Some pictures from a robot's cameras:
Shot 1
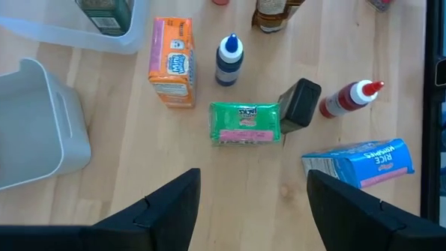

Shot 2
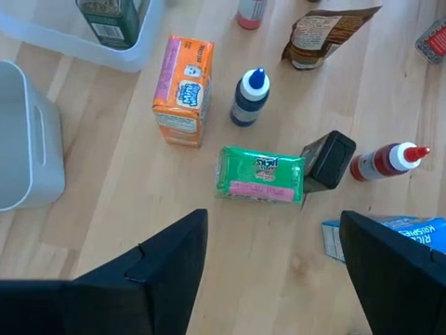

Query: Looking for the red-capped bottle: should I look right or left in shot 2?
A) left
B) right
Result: B) right
